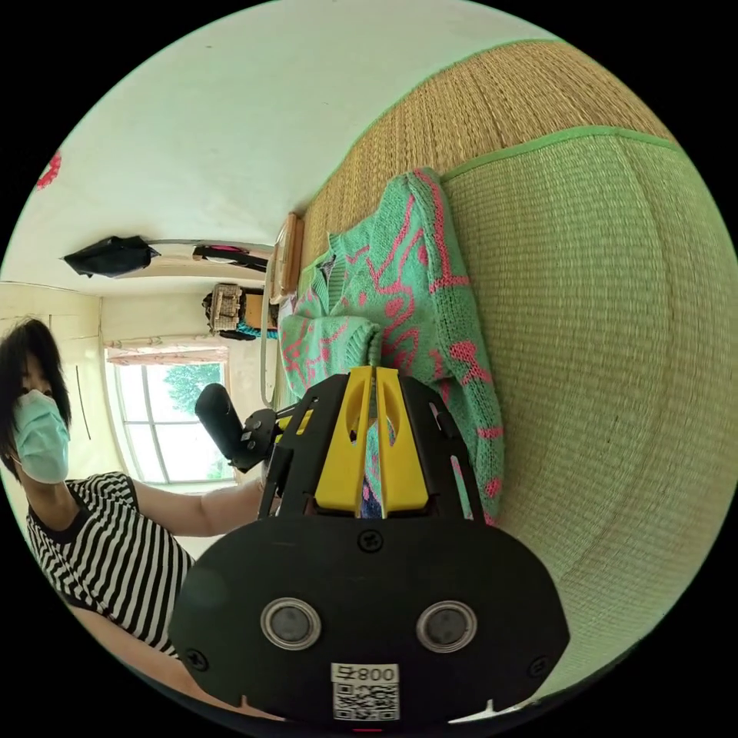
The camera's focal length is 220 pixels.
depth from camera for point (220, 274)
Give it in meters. about 1.867m
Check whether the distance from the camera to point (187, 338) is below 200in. yes
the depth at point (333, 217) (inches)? about 20.0in
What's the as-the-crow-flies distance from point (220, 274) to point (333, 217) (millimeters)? about 2168mm
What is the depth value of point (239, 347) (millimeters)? about 3146mm
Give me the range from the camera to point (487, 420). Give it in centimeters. about 16.6cm
